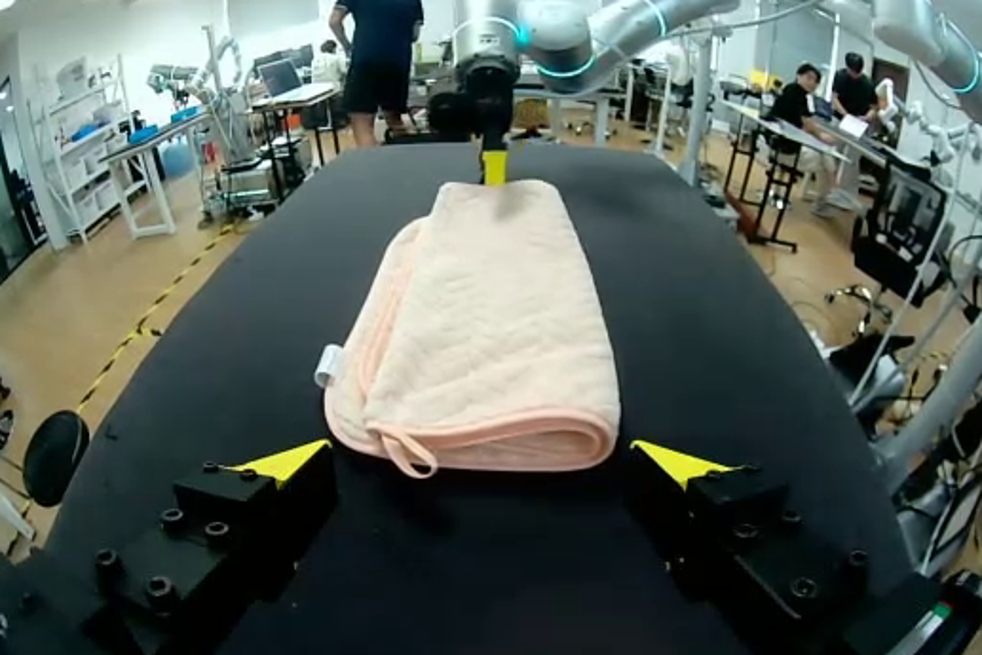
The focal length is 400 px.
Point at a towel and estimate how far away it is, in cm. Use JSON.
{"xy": [479, 367], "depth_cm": 25.6}
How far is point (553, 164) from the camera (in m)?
0.66
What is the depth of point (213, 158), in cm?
353.8
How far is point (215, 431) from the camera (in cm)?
24.3
